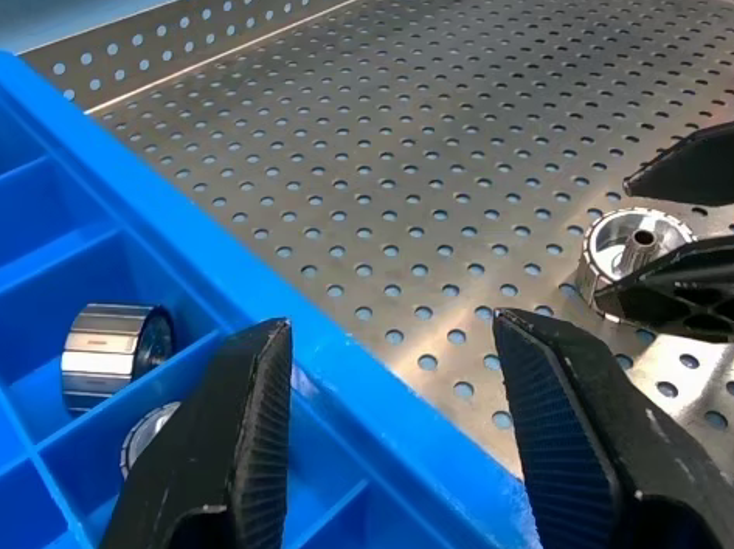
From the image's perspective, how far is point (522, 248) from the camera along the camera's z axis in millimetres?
249

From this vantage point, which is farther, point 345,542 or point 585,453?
point 345,542

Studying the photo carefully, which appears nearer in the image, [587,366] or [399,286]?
[587,366]

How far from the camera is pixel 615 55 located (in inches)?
13.90

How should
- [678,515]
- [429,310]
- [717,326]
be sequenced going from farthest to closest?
[429,310] → [717,326] → [678,515]

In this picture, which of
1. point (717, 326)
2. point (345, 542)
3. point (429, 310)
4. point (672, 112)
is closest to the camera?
point (345, 542)

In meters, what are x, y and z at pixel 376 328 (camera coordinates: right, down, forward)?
(0.003, 0.019, 0.222)

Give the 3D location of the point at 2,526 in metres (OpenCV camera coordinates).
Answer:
(-0.085, 0.059, 0.139)

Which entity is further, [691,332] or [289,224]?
[289,224]

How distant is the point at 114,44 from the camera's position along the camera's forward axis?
33.0 centimetres

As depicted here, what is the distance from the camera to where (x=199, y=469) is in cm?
6.9

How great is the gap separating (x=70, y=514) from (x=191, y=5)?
1.005 feet

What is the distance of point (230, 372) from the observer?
87 millimetres

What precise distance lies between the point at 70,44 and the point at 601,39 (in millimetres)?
305

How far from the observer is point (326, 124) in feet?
1.011

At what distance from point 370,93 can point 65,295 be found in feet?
0.661

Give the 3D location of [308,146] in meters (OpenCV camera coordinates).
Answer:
(-0.029, -0.062, 0.296)

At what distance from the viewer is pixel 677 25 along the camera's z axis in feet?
1.238

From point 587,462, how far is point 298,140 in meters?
0.251

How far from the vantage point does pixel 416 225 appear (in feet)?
0.850

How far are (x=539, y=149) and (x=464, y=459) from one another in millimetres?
211

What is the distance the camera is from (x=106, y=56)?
12.91 inches

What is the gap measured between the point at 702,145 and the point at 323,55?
0.710ft
